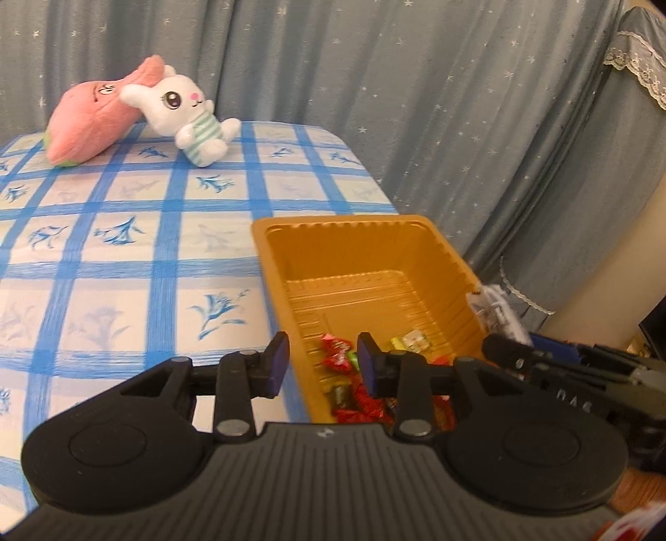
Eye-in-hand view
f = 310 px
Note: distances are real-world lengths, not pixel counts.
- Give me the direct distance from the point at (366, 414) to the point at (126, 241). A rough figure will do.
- 12in.
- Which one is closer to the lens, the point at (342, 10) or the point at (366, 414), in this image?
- The point at (366, 414).
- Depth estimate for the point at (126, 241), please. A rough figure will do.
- 12in.
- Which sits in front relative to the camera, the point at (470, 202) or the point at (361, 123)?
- The point at (361, 123).
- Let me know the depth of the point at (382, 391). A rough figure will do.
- 4in.
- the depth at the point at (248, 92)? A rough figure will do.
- 23in.
